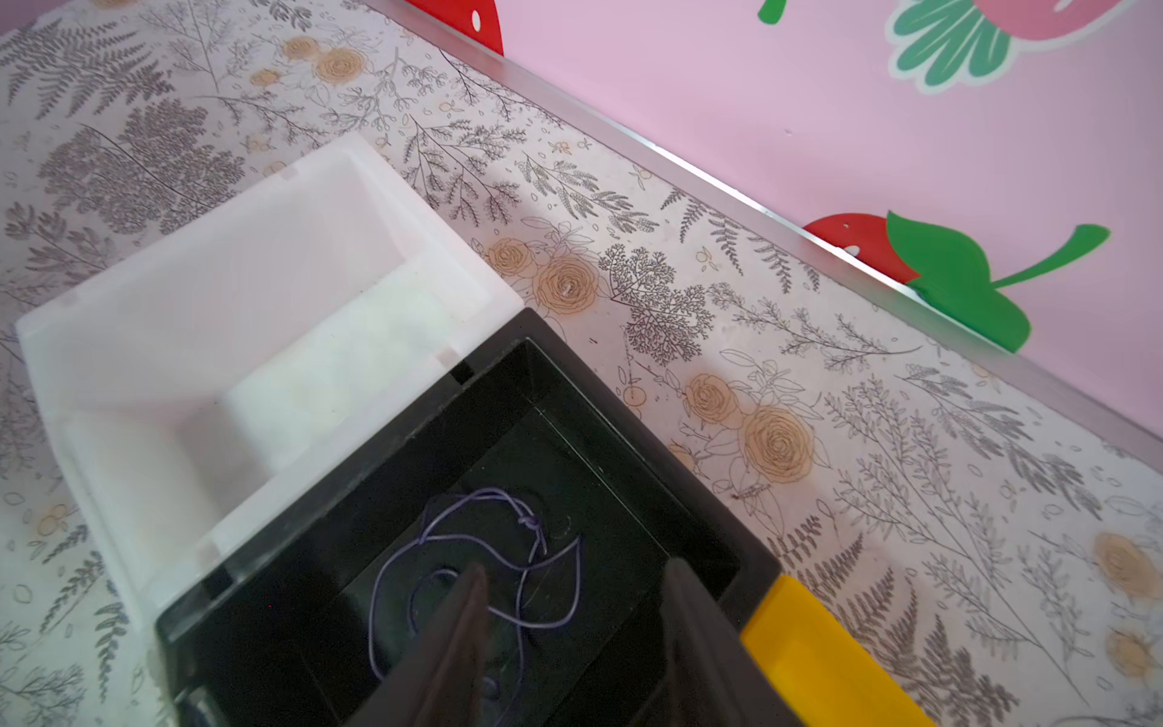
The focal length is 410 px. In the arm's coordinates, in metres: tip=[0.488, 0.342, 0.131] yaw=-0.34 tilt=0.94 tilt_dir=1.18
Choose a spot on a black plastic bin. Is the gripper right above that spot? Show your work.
Black plastic bin: pixel (523, 425)
Spot straight below the gripper: (561, 585)
Gap right in the picture ≈ -0.022 m
Gap up in the picture ≈ 0.069 m
Picture right, in the arm's axes = (cos(yaw), sin(yaw)) = (cos(-0.34), sin(-0.34)) = (0.943, -0.333)
Picture up, in the arm's axes = (-sin(yaw), cos(yaw)) = (0.333, 0.943)
Move = gap right × picture right + gap up × picture up = -0.022 × (0.943, -0.333) + 0.069 × (0.333, 0.943) = (0.002, 0.072) m
Target = tip + move = (0.488, 0.342) + (0.002, 0.072) = (0.490, 0.414) m
Length of the move = √(0.002² + 0.072²) = 0.072 m
Lined up (within 0.02 m)? 0.072 ≥ 0.02, so no
